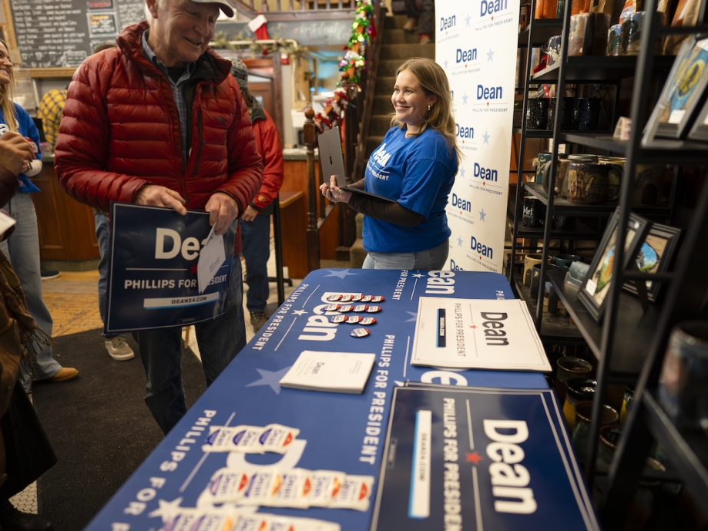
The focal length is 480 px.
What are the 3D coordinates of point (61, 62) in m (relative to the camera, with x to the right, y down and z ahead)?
(-4.32, -3.00, 7.24)

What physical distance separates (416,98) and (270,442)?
1496mm

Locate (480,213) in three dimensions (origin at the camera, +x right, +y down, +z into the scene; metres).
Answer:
(0.75, -0.31, 2.85)

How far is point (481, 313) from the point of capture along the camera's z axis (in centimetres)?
138

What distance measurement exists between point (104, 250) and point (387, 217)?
158 cm

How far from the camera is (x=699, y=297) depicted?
23.4 inches

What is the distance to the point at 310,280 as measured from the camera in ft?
5.73

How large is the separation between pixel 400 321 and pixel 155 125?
885mm

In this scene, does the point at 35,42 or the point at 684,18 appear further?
the point at 35,42

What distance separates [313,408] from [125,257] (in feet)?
2.02

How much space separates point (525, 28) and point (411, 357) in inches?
79.9

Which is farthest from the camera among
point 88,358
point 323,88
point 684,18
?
point 323,88

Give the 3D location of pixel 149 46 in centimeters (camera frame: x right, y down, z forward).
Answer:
(-58, -62, 139)

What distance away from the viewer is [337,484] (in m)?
0.76

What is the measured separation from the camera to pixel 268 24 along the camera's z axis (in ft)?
23.3

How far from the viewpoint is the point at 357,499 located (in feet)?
2.38

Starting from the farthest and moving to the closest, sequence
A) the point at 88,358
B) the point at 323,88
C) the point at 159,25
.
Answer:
the point at 323,88 > the point at 88,358 > the point at 159,25

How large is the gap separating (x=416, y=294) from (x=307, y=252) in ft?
7.48

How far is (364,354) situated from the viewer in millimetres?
1155

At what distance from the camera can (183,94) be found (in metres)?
1.43

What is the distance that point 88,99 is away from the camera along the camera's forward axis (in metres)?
1.33

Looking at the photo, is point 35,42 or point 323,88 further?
point 323,88
